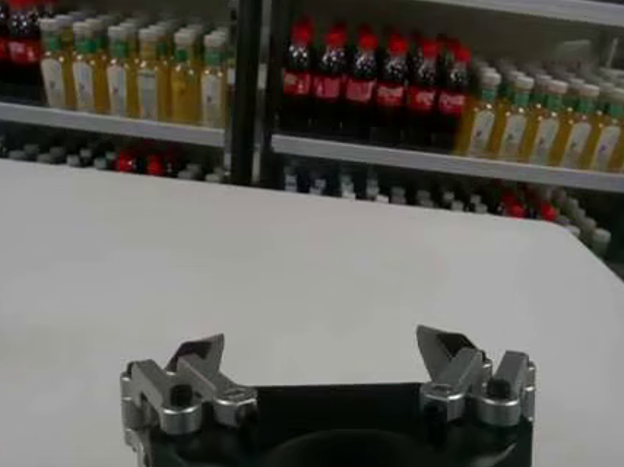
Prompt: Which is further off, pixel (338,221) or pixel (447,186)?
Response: The farther one is pixel (447,186).

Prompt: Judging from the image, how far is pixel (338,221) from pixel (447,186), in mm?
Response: Estimated: 851 millimeters.

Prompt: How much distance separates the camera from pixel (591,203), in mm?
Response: It's about 1316 millimeters away.

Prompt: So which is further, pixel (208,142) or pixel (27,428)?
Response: Looks like pixel (208,142).

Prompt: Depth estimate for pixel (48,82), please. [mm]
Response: Pixel (48,82) sits about 1077 millimeters away.

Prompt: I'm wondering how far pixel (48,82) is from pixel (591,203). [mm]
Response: My estimate is 1413 millimeters.

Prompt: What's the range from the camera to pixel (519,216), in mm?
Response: It's 1149 millimeters away.

